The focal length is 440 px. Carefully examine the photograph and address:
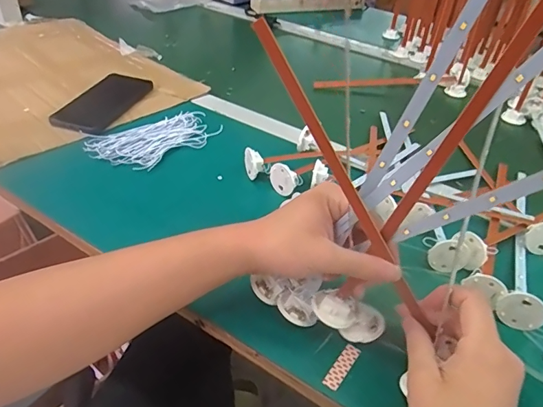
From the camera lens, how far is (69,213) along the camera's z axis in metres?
0.513

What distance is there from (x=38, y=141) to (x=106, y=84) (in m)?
0.175

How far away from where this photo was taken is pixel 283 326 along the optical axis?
0.386 meters

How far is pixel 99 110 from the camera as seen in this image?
2.149 ft

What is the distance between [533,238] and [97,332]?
0.436m

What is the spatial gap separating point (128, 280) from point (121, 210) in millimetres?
226

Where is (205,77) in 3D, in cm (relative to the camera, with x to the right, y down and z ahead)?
(-18.0, -34.6, 121.7)

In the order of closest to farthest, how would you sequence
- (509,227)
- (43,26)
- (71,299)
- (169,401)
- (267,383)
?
(71,299) < (509,227) < (169,401) < (43,26) < (267,383)

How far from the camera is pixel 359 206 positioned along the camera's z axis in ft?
1.072

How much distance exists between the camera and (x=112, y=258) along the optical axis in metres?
0.336

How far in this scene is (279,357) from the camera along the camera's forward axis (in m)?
0.372

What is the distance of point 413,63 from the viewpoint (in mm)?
941

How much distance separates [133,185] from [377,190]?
1.094 feet

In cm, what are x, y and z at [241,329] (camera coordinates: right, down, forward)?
(-2.6, 11.0, 38.9)

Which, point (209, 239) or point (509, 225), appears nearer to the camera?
point (209, 239)

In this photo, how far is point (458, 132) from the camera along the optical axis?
0.278 meters

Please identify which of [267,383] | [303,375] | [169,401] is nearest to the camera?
[303,375]

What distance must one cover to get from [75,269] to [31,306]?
0.038 metres

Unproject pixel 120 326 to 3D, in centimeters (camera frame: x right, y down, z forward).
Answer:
(-11.3, 9.2, 33.4)

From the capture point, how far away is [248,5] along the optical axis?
46.28 inches

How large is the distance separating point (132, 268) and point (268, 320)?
0.426ft

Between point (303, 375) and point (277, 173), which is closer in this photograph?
point (303, 375)

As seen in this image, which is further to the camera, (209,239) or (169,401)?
(169,401)
